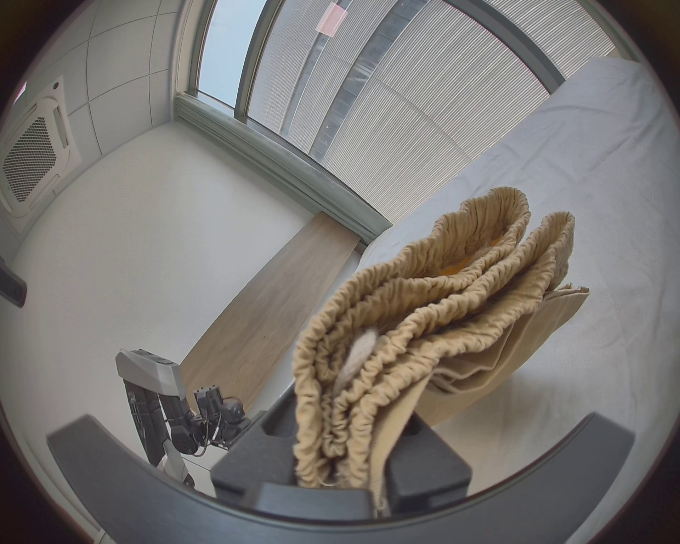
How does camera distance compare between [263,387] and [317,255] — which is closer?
[263,387]

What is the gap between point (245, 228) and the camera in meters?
1.15

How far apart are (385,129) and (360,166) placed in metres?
0.31

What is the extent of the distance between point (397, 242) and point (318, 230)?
2.052 ft

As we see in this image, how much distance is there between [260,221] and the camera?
4.020ft

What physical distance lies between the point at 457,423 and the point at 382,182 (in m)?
1.29

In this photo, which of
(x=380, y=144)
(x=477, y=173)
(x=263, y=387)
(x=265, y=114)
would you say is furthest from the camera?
(x=265, y=114)

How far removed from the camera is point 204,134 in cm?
123.3

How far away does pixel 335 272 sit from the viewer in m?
1.22

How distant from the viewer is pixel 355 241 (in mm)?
1420

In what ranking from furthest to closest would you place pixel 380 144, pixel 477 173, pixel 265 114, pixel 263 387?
pixel 265 114 → pixel 380 144 → pixel 263 387 → pixel 477 173

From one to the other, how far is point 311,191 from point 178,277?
104.6 cm

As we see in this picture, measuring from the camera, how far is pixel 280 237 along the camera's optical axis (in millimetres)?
1244

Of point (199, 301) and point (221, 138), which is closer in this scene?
point (199, 301)

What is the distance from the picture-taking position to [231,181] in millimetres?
1234

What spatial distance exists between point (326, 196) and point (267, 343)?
40.47 inches

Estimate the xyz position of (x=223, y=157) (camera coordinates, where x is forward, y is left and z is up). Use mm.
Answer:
(1286, 1016, 1014)

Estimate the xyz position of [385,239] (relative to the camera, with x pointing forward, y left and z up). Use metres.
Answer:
(1.142, -0.294, 0.207)

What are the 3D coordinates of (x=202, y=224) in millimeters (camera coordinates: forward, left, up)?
(1011, 895, 314)

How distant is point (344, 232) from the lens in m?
1.41

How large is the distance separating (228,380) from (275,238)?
2.982ft

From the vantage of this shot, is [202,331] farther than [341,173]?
No

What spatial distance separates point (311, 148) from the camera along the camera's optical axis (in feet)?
4.07
